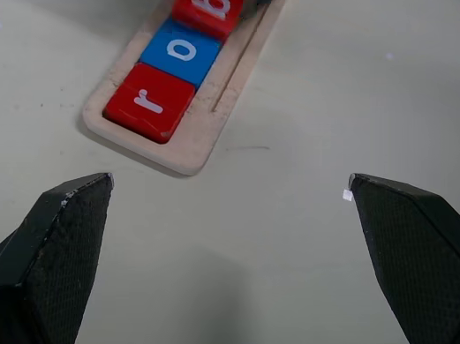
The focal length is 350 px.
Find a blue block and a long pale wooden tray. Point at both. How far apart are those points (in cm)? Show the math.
Blue block: at (181, 52), depth ~ 16.8 cm
Long pale wooden tray: at (185, 153), depth ~ 15.2 cm
Gap in the image plane ~ 4.9 cm
Depth gap = 16.8 - 15.2 = 1.6 cm
Total distance = sqrt(gap in the image plane**2 + depth gap**2) = sqrt(4.9**2 + 1.6**2) = 5.2 cm
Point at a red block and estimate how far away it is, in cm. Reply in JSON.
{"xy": [209, 3], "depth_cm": 17.7}
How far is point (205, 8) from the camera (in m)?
0.175
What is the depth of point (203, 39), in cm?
17.4
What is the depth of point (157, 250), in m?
0.134
